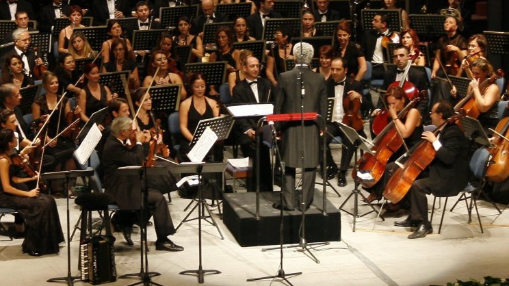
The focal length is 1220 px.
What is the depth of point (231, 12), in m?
12.94
